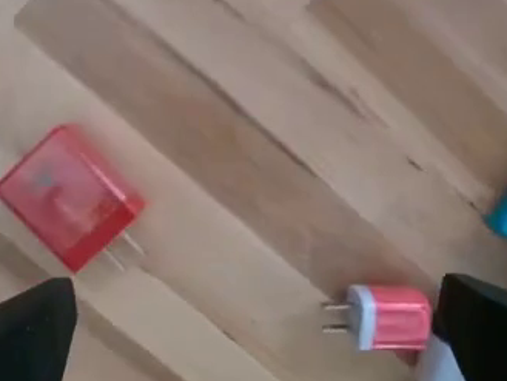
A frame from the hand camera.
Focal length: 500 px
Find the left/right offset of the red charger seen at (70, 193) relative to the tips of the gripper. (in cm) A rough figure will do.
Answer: 8 cm to the left
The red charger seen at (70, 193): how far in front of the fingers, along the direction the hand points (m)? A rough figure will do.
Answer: around 0.12 m
